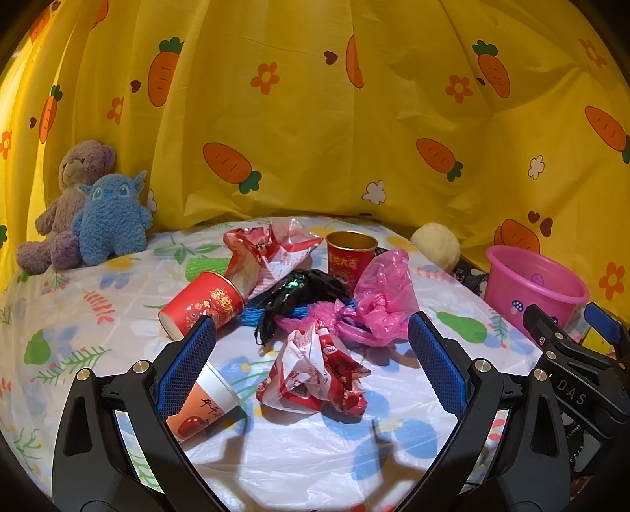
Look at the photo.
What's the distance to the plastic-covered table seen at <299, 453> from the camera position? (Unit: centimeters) 13.9 cm.
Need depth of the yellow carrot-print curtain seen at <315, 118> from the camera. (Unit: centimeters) 44.9 cm.
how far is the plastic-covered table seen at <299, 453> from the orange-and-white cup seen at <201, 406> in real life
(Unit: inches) 3.4 in.
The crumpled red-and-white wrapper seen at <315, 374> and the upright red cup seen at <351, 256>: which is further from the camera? The upright red cup.
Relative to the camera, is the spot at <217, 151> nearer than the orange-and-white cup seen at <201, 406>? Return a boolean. False
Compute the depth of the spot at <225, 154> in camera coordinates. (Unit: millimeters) 524 mm.
